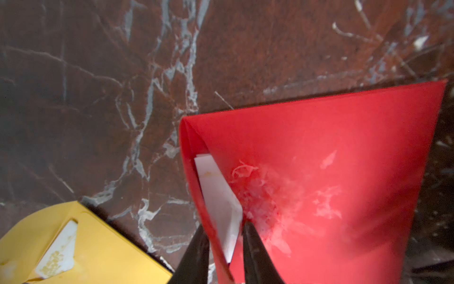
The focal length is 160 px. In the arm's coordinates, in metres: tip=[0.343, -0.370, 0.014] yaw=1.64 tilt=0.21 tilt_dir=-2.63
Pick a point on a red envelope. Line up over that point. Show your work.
Red envelope: at (320, 163)
Going straight down, the gripper lands at: (226, 231)
Gap right in the image ~ 0.048 m
Gap up in the image ~ 0.043 m
Image right, in the arm's axes = (cos(yaw), sin(yaw)) = (cos(1.64), sin(1.64)) = (-0.069, 0.998)
Image up, in the arm's axes = (-sin(yaw), cos(yaw)) = (-0.998, -0.069)
Move = gap right * image right + gap up * image up = 0.048 * (-0.069, 0.998) + 0.043 * (-0.998, -0.069) = (-0.046, 0.045) m
New position = tip + move = (0.343, -0.370) + (-0.046, 0.045) = (0.297, -0.325) m
Distance to move = sqrt((-0.046)**2 + 0.045**2) = 0.064 m
Lined up before moving (within 0.02 m)? 0.064 >= 0.02, so no
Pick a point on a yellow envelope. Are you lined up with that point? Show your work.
Yellow envelope: at (107, 260)
Going straight down, the gripper lands at: (226, 231)
Gap right in the image ~ -0.087 m
Gap up in the image ~ -0.035 m
Image right, in the arm's axes = (cos(yaw), sin(yaw)) = (cos(1.64), sin(1.64)) = (-0.069, 0.998)
Image up, in the arm's axes = (-sin(yaw), cos(yaw)) = (-0.998, -0.069)
Move = gap right * image right + gap up * image up = -0.087 * (-0.069, 0.998) + (-0.035) * (-0.998, -0.069) = (0.041, -0.084) m
New position = tip + move = (0.343, -0.370) + (0.041, -0.084) = (0.384, -0.454) m
Distance to move = sqrt(0.041**2 + (-0.084)**2) = 0.093 m
Lined up (within 0.02 m)? 0.093 >= 0.02, so no
